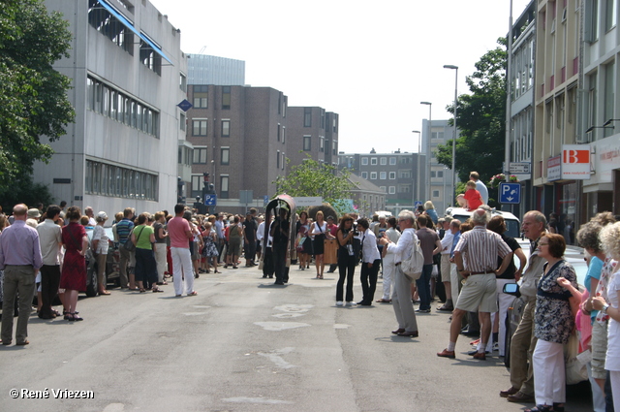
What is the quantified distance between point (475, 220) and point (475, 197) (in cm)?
661

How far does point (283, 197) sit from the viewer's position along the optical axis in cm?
2403

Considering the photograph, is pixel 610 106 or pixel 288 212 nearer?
pixel 288 212

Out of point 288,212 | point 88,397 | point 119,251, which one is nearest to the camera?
point 88,397

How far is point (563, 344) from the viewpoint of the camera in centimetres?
733

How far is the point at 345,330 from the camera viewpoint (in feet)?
40.2

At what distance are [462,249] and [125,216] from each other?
10.7 m

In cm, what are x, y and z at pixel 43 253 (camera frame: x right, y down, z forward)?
(-429, 76, 1267)

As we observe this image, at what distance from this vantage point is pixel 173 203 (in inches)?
1929

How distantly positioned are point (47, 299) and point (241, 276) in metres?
11.0

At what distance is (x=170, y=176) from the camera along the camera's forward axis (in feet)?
158

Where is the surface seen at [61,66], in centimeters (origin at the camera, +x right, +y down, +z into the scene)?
(-987, -554, 3130)

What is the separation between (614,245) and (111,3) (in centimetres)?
3161

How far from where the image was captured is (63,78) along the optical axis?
28.2m

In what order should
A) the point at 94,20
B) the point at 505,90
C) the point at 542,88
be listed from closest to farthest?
1. the point at 94,20
2. the point at 542,88
3. the point at 505,90

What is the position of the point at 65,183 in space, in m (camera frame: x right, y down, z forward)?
(-9.65, -0.88, 31.08)

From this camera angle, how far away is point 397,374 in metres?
8.79

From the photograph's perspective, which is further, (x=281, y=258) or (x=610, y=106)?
(x=610, y=106)

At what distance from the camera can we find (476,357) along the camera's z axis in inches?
406

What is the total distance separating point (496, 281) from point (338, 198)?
45.9m

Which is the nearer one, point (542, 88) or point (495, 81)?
point (542, 88)

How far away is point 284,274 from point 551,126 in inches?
830

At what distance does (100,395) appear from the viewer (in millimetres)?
7363
